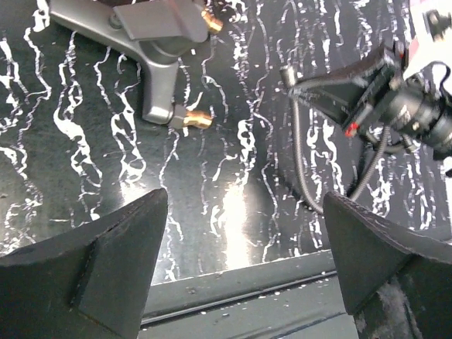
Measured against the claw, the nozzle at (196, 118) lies left.
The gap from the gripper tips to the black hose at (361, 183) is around 449 mm.
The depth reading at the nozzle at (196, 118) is 361 mm.
